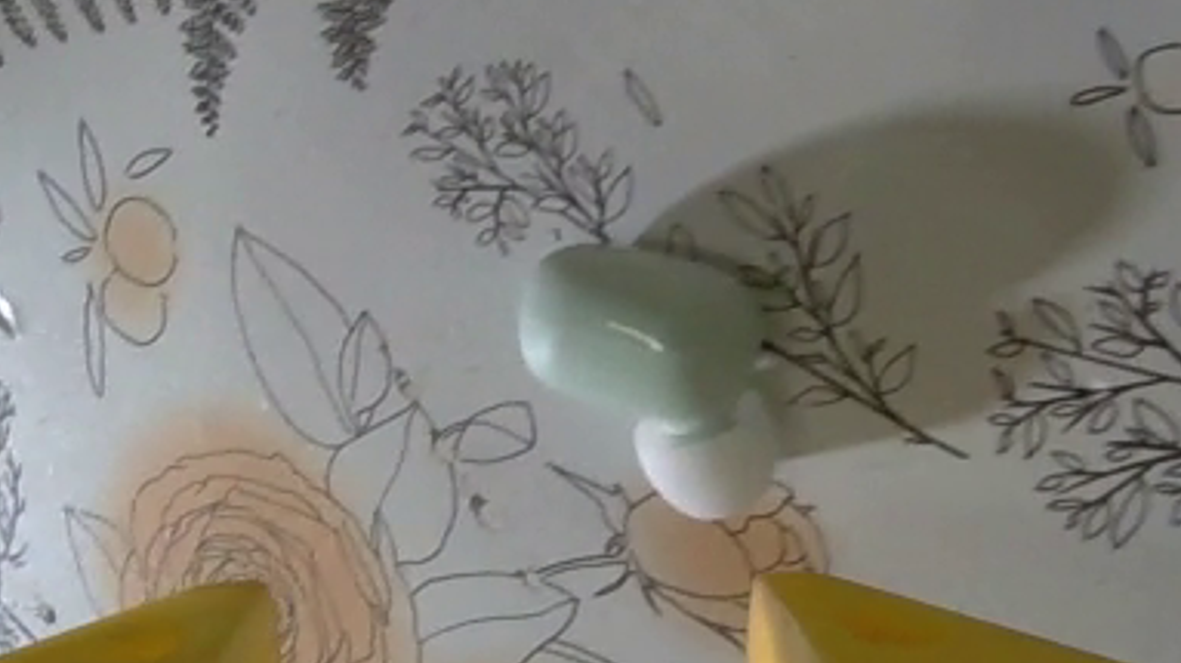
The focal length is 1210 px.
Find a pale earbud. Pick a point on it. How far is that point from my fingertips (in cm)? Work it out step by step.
Where the fingertips would meet: at (514, 636), depth ≈ 9.3 cm
Pale earbud: at (652, 334), depth ≈ 10.8 cm
Ahead = object depth - fingertip depth = 10.8 - 9.3 = 1.5 cm
Right of the fingertips ≈ 1.3 cm
Down from the fingertips ≈ -2.2 cm
Straight-line distance = sqrt(ahead^2 + right^2 + down^2) = sqrt(1.5^2 + 1.3^2 + (-2.2)^2) = 3.0 cm
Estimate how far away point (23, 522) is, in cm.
15.3
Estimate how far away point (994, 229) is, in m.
0.102
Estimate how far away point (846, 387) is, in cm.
10.8
